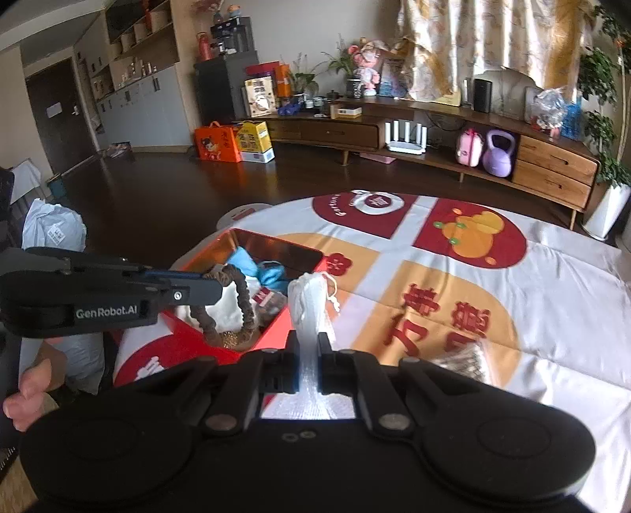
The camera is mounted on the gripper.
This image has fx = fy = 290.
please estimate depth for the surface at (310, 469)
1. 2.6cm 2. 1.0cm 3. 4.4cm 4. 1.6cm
3.
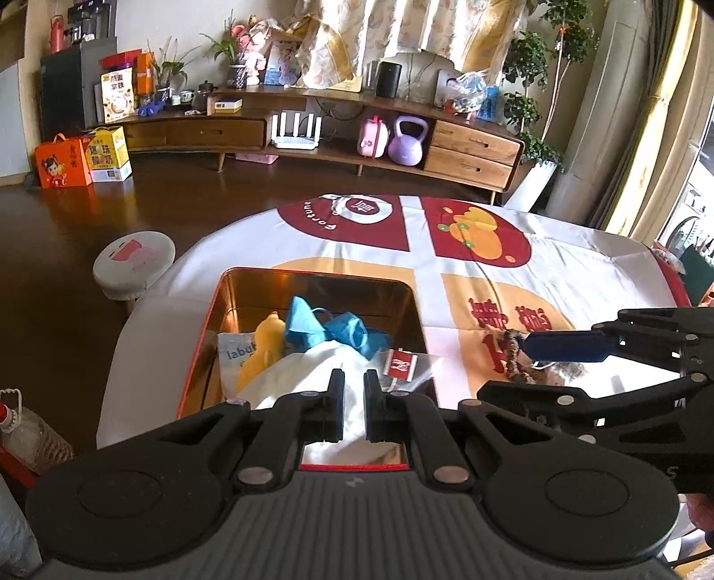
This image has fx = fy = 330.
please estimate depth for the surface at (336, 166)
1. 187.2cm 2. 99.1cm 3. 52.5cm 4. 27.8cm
1.
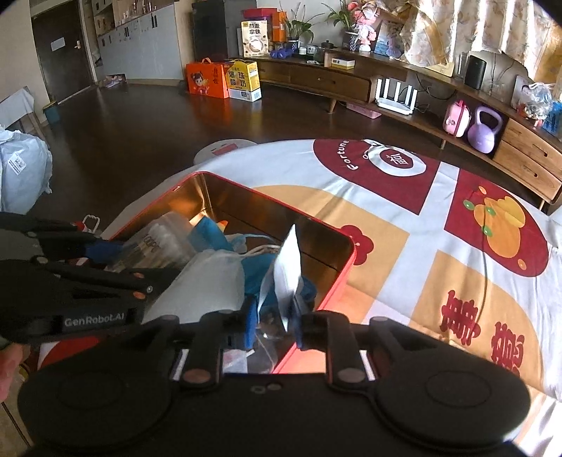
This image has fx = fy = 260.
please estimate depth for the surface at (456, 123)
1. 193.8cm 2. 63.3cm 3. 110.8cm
3.
